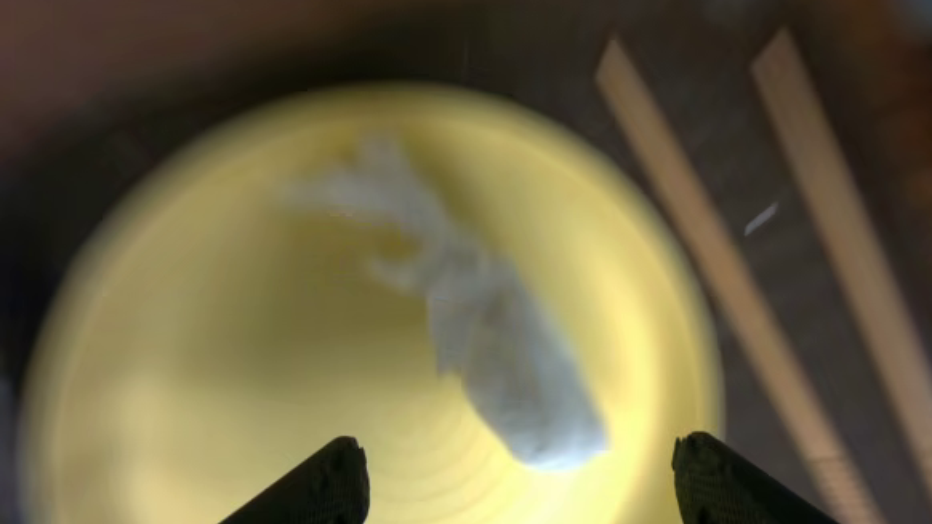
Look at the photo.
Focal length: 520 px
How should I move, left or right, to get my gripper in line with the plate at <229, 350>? For the plate at <229, 350>, it's left.
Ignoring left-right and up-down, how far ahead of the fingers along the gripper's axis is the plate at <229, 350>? Roughly 6 cm ahead of the tips.
